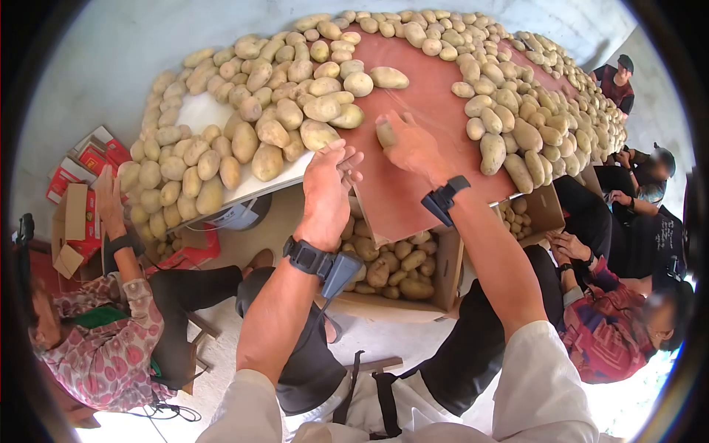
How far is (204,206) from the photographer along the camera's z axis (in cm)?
39.9

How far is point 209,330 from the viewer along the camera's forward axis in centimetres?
72.6

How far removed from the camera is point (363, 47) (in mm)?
537

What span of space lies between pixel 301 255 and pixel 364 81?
39.7 cm

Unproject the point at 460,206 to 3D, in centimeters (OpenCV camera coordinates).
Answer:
(15.5, -2.6, 30.6)

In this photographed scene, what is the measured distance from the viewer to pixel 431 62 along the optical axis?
0.535 m

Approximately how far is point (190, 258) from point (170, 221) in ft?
1.004

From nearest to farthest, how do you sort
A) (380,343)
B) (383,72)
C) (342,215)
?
(342,215) < (383,72) < (380,343)

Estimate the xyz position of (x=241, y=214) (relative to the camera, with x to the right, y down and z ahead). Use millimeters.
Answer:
(-360, -32, 653)

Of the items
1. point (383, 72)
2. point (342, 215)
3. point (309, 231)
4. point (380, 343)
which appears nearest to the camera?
point (309, 231)

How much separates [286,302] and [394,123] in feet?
1.124

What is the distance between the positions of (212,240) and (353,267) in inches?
28.17

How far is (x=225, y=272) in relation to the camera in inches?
27.67

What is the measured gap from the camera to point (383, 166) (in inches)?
18.68

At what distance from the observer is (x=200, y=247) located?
0.672 meters

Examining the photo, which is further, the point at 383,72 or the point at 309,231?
the point at 383,72

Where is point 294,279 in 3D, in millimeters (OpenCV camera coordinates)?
(-79, 72, 283)

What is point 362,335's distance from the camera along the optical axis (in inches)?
30.66

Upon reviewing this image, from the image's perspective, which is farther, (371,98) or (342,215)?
(371,98)

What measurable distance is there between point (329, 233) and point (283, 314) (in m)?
0.129

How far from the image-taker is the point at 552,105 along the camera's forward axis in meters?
0.415

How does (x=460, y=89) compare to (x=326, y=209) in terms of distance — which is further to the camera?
(x=460, y=89)

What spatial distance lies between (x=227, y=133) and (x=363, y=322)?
0.743 metres
